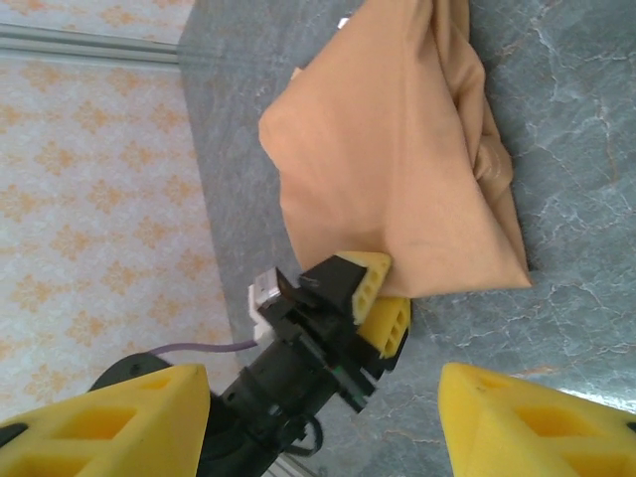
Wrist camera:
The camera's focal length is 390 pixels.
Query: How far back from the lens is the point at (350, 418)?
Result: 41.0 cm
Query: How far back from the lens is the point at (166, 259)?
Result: 70.5 cm
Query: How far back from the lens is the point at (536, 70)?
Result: 20.4 cm
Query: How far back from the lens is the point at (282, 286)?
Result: 29.4 cm
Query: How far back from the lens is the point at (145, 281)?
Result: 68.2 cm
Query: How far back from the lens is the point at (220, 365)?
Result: 72.2 cm
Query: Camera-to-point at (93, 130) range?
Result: 67.1 cm
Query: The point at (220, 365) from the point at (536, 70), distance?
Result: 68.5 cm
